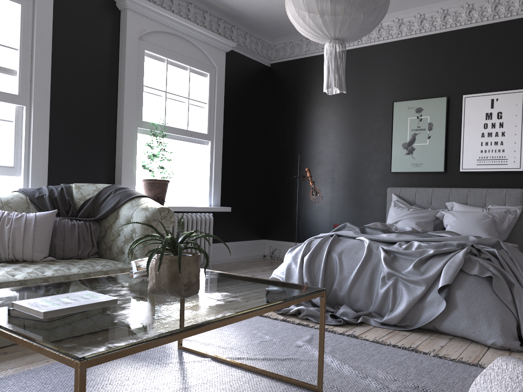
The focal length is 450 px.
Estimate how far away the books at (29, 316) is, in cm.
175.6
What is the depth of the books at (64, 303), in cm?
171.4
